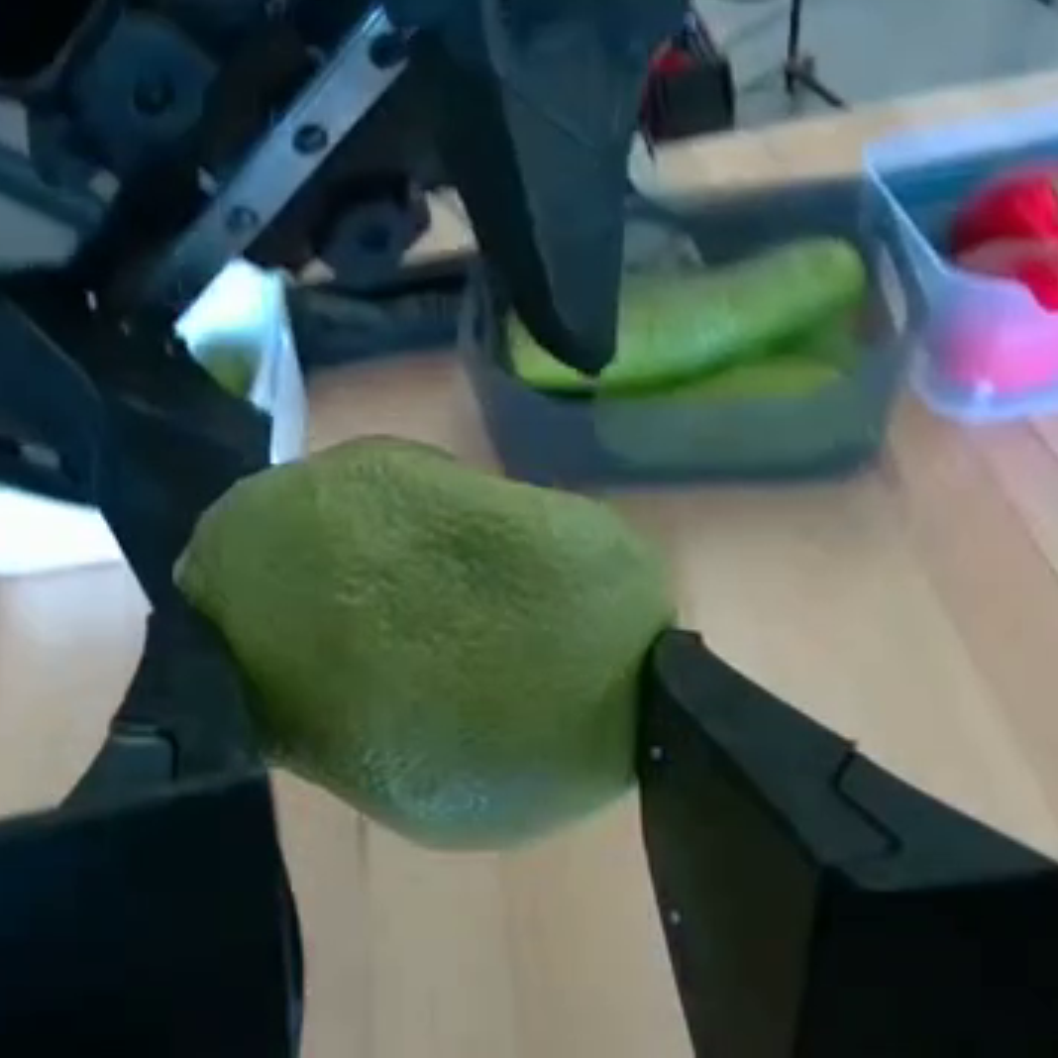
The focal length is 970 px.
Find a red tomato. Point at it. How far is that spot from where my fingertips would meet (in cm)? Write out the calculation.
Where the fingertips would meet: at (501, 685), depth ≈ 10.9 cm
Red tomato: at (1014, 349), depth ≈ 42.5 cm
Ahead = object depth - fingertip depth = 42.5 - 10.9 = 31.6 cm
Right of the fingertips ≈ 25.9 cm
Down from the fingertips ≈ -9.5 cm
Total distance = √(ahead² + right² + down²) = √(31.6² + 25.9² + (-9.5)²) = 41.9 cm
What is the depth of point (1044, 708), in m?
0.349
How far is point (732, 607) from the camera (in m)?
0.406
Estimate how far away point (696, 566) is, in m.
0.424
